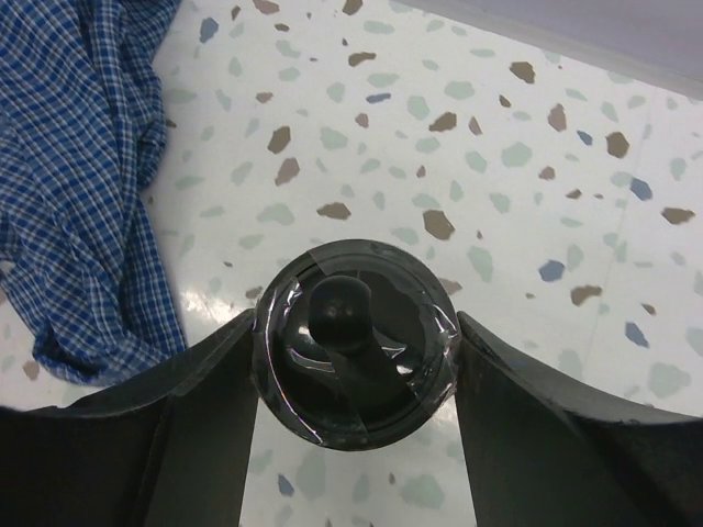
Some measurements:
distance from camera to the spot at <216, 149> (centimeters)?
27.0 cm
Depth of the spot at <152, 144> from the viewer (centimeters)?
24.4 cm
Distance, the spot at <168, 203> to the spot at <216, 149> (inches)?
1.8 in
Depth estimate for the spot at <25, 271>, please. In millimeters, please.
213 mm
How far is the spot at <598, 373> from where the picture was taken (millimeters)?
234 mm
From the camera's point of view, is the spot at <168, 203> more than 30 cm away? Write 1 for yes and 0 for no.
0
